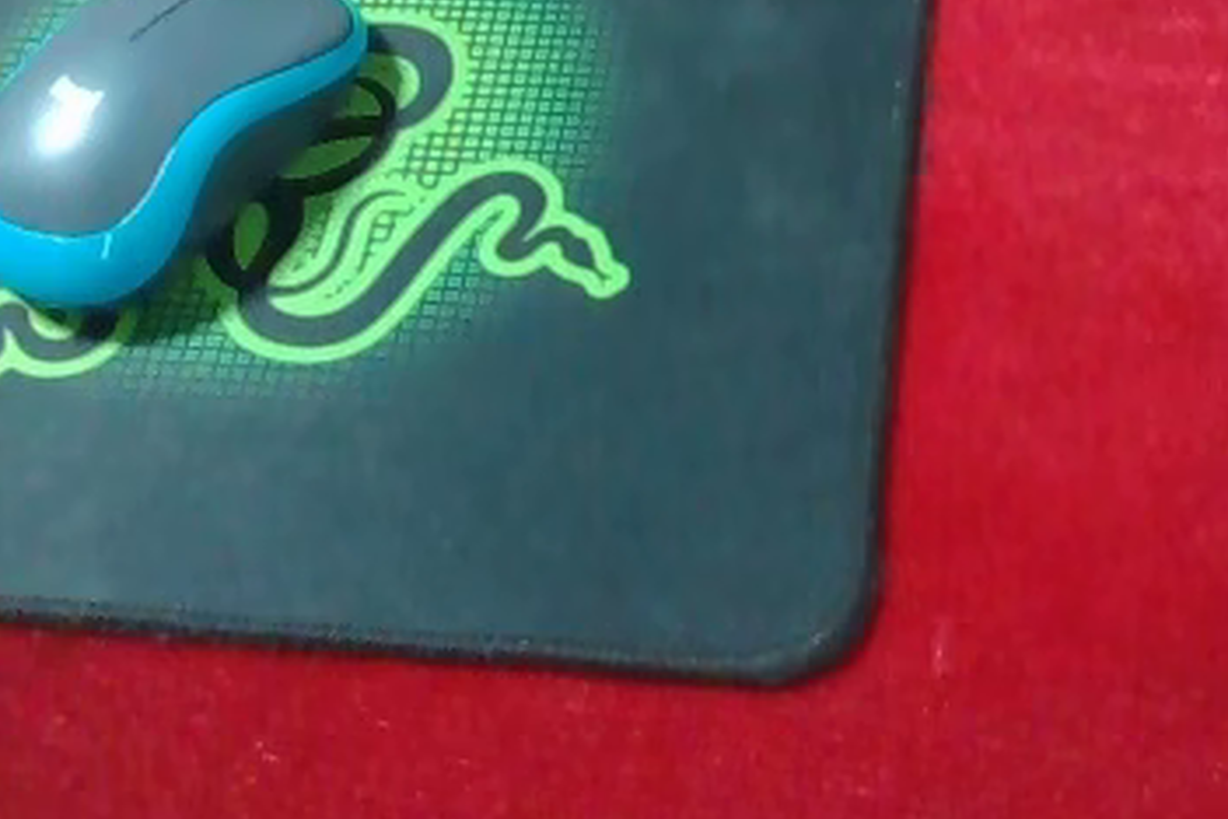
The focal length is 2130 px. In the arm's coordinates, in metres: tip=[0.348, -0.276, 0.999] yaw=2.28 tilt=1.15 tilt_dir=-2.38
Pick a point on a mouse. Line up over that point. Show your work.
Mouse: at (155, 124)
Spot straight below the gripper: below the picture
Error right in the picture ≈ -0.118 m
Error up in the picture ≈ 0.221 m
Picture right, in the arm's axes = (cos(yaw), sin(yaw)) = (cos(2.28), sin(2.28)) = (-0.651, 0.759)
Picture up, in the arm's axes = (-sin(yaw), cos(yaw)) = (-0.759, -0.651)
Move = error right × picture right + error up × picture up = -0.118 × (-0.651, 0.759) + 0.221 × (-0.759, -0.651) = (-0.091, -0.233) m
New position = tip + move = (0.348, -0.276) + (-0.091, -0.233) = (0.257, -0.509) m
Length of the move = √((-0.091)² + (-0.233)²) = 0.250 m
Lined up before the move (within 0.02 m)? 0.250 ≥ 0.02, so no
